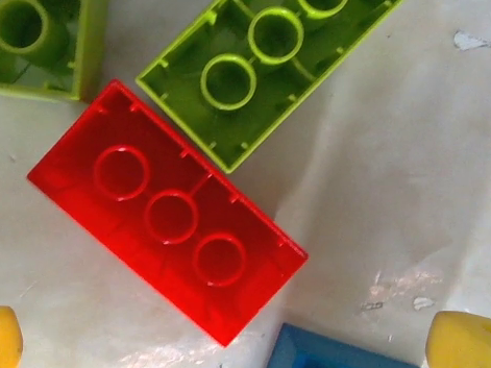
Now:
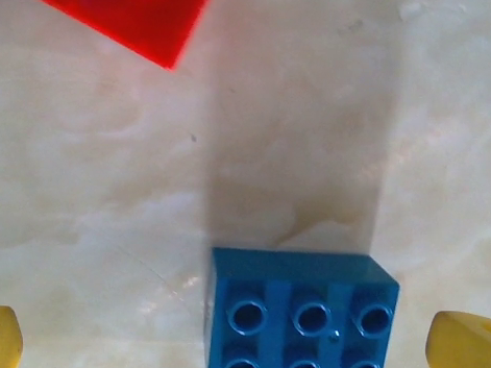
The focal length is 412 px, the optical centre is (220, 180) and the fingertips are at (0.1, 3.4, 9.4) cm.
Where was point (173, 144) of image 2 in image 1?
[201, 367]
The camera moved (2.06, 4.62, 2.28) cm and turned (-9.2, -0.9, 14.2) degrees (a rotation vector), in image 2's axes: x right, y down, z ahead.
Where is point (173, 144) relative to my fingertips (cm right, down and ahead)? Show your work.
In image 1: (201, 367)
Lens distortion: small
Corrected for the turn = (201, 367) rotated by (9.2, 0.9, -14.2) degrees = (244, 291)
Parallax in y = 291 - 144 = 147 px
Pixels from centre = 291 - 180 = 111 px
Depth = (focal length × move down - pixels from centre × move ahead) / parallax = (412 × 4.62 - 111 × 2.28) / 147 = (1903.44 - 253.08) / 147 = 1650.36 / 147 = 11.2 cm
Right of the camera = (x - centre x) × depth / focal length = (173 - 220) × 11.2 / 412 = -1.3 cm
Down from the camera = (y - centre y) × depth / focal length = (144 - 180) × 11.2 / 412 = -1.0 cm
From the fingertips = (right, down, depth) - fingertips = (-1.3, -1.0, 11.2) - (0.1, 3.4, 9.4) = (-1.4, -4.4, 1.8) cm
Would closing now pinch that exact spot? no
